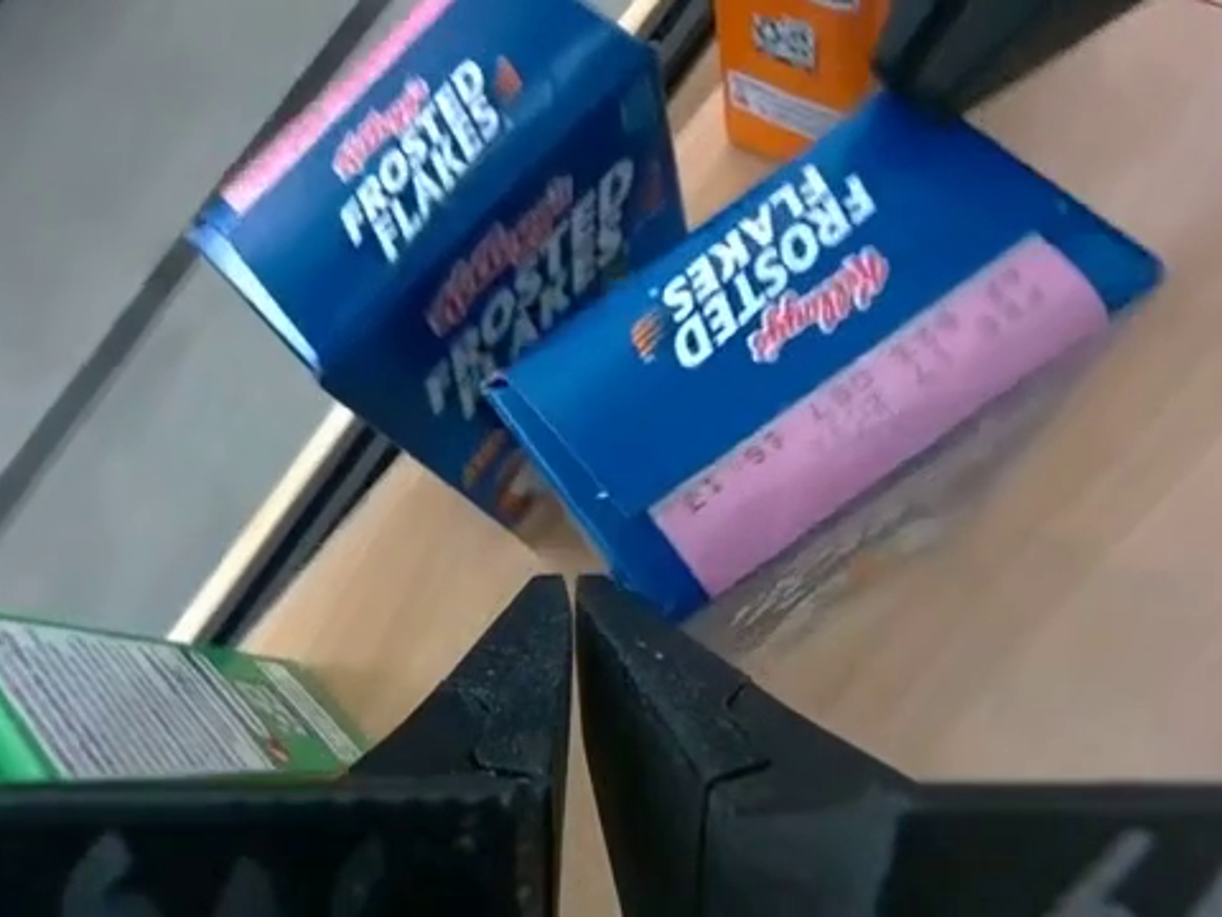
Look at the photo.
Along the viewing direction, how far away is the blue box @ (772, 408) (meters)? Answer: 0.094 m
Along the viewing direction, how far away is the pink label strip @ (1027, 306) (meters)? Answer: 0.090 m
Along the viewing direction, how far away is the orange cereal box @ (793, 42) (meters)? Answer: 0.194 m
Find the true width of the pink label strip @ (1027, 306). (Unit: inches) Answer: 0.5 in
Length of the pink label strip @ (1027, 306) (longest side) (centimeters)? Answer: 5.3 cm
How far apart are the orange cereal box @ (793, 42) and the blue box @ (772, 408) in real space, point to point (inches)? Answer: 5.6 in
